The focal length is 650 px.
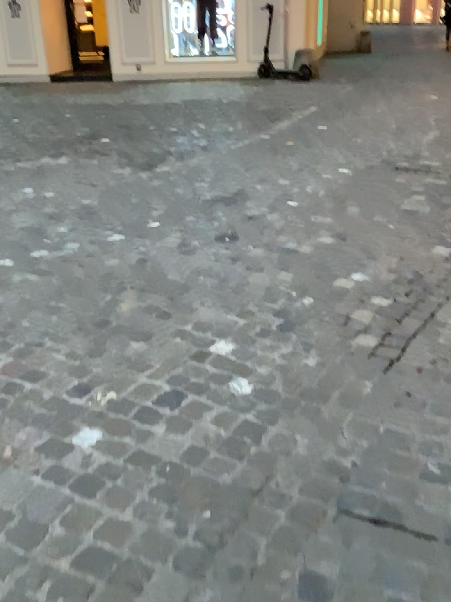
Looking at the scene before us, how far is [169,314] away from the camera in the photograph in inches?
113

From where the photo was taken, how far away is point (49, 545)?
167 cm

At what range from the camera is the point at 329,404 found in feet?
7.44

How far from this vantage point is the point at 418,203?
14.3ft

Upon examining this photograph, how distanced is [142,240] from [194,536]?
91.9 inches

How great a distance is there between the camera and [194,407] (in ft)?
7.34

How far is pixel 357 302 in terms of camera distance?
2993mm

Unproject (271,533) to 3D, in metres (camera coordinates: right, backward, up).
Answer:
(0.12, -1.71, -0.60)

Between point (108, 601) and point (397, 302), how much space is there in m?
1.93

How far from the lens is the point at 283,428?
213 cm

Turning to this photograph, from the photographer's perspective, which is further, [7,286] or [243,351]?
[7,286]

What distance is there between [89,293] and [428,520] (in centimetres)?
192

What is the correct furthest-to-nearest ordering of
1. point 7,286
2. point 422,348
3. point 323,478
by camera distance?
point 7,286
point 422,348
point 323,478

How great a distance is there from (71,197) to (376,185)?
7.28ft

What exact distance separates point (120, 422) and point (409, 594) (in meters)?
1.03

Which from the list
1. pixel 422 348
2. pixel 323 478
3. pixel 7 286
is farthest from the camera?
pixel 7 286

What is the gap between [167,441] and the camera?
2066mm

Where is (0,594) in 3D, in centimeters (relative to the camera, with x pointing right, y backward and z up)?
(-53, -154, -69)

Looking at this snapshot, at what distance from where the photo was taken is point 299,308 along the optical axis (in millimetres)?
2934

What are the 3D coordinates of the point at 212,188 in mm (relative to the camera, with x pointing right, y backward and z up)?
(-92, -4771, 822)

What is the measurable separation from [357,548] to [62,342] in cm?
149
